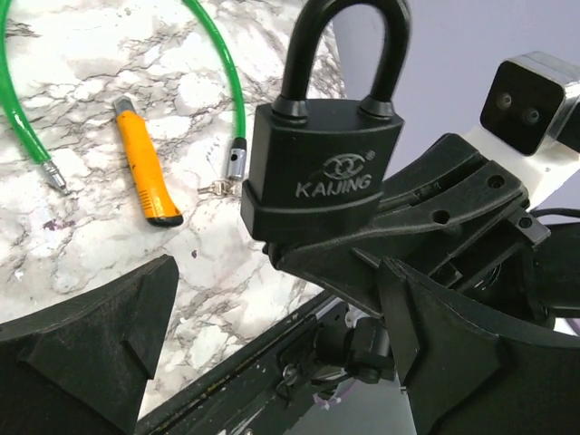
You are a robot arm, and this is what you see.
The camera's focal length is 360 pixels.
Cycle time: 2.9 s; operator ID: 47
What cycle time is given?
The cycle time is 2.9 s.
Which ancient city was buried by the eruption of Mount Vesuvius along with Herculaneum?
Pompeii
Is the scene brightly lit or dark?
Brightly lit
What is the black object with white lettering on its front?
A padlock
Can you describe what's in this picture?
A robot gripper holds a black padlock above a marbled surface where an orange-handled knife and a green cable with keys at one end are lying.
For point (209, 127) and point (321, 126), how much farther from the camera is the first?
Point (209, 127) is 34.2 cm farther back.
